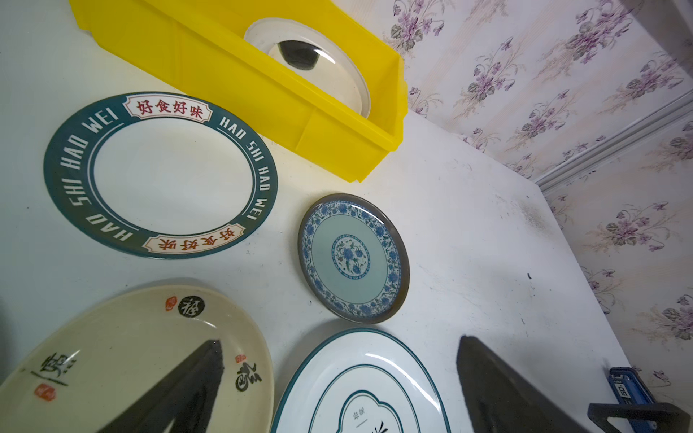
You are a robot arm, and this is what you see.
TCP correction for the yellow plastic bin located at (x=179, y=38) (inches; count right and up as positive) = -6, +5
the cream plate located at (x=109, y=355) L/R of the gripper = left
the teal plate located at (x=352, y=253) along-axis offset from the fingertips (inches) = 7
forward end effector travel left to the yellow plastic bin (inches) = 9
fingertip plane to the cream plate located at (x=109, y=355) (inches) = 2
the teal plate located at (x=352, y=253) left/right of gripper = right
Up or down in image to aim the fingers at the cream plate located at (x=109, y=355) = down
